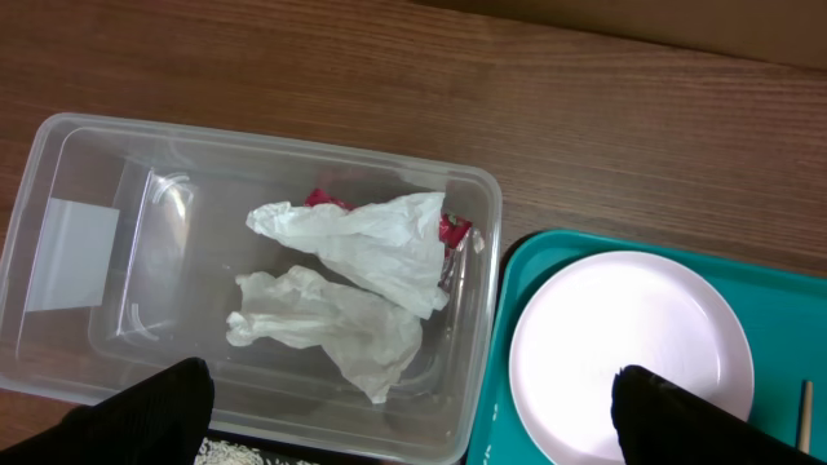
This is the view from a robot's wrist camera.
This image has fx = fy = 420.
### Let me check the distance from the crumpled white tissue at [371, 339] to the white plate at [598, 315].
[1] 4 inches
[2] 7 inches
2

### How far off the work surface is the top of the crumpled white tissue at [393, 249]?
2 inches

